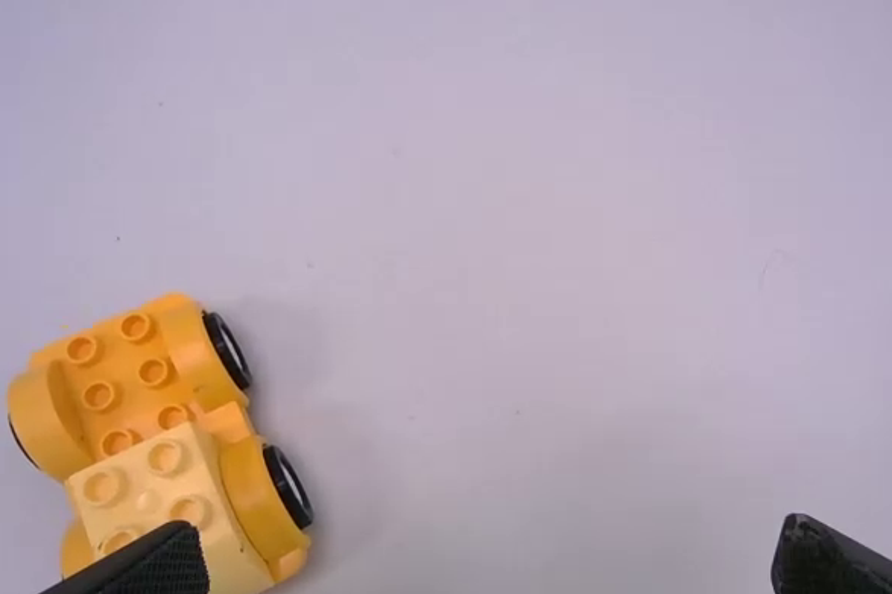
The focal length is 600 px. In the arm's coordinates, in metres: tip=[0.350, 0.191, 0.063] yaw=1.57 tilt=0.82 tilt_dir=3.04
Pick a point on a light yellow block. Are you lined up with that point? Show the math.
Light yellow block: pixel (163, 480)
Spot straight below the gripper: (456, 556)
Offset right in the image ≈ -0.077 m
Offset up in the image ≈ 0.018 m
Image right, in the arm's axes = (cos(yaw), sin(yaw)) = (cos(1.57), sin(1.57)) = (0.001, 1.000)
Image up, in the arm's axes = (-sin(yaw), cos(yaw)) = (-1.000, 0.001)
Move = offset right * image right + offset up * image up = -0.077 * (0.001, 1.000) + 0.018 * (-1.000, 0.001) = (-0.018, -0.077) m
Target = tip + move = (0.350, 0.191) + (-0.018, -0.077) = (0.332, 0.114) m
Distance to move = sqrt((-0.018)^2 + (-0.077)^2) = 0.079 m
Lined up (within 0.02 m)? 0.079 >= 0.02, so no
